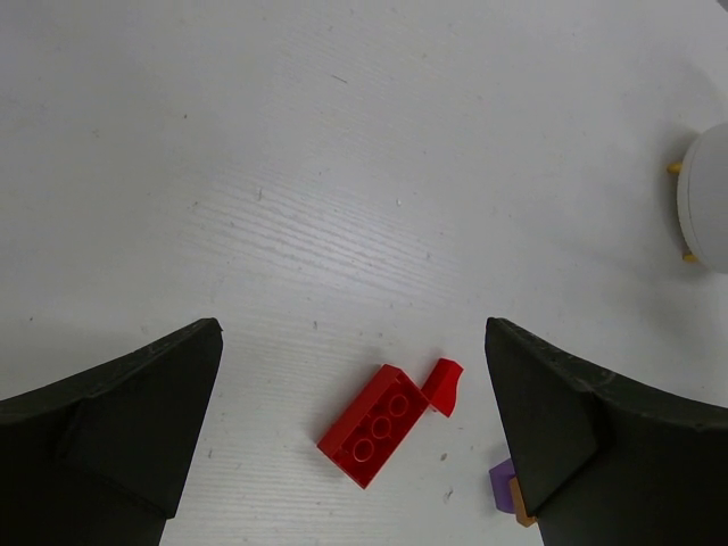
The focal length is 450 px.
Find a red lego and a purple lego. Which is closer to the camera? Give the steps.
Red lego: at (367, 432), depth ≈ 25.3 cm
Purple lego: at (502, 472), depth ≈ 31.5 cm
Compare the depths: 25.3 < 31.5
Closer to the camera: red lego
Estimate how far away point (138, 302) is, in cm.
21.8
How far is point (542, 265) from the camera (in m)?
0.344
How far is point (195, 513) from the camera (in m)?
0.230
